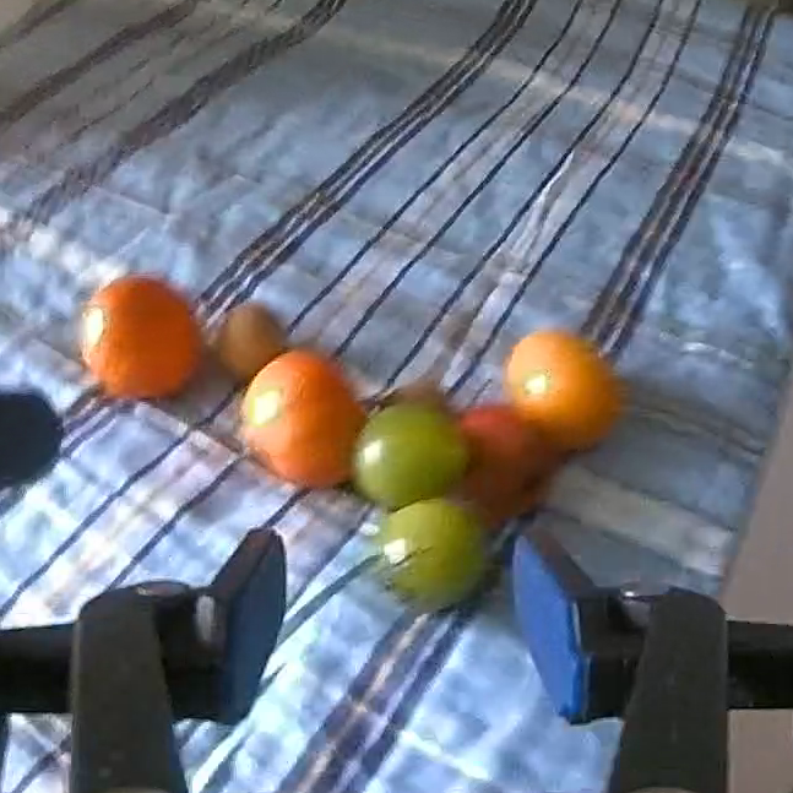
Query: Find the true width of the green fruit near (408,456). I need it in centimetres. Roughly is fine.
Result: The physical width of the green fruit near (408,456) comes out to 3 cm.
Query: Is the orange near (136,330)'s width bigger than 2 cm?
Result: Yes.
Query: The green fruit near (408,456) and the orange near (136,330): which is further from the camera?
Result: In terms of distance to the camera, between the green fruit near (408,456) and the orange near (136,330) the larger belongs to the orange.
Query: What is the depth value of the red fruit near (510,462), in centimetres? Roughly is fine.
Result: Seen from the camera, the red fruit near (510,462) lies at a depth of 24 cm.
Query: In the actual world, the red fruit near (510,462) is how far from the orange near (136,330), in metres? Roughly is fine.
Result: Measured in 3D, the distance from the red fruit near (510,462) to the orange near (136,330) is 0.12 m.
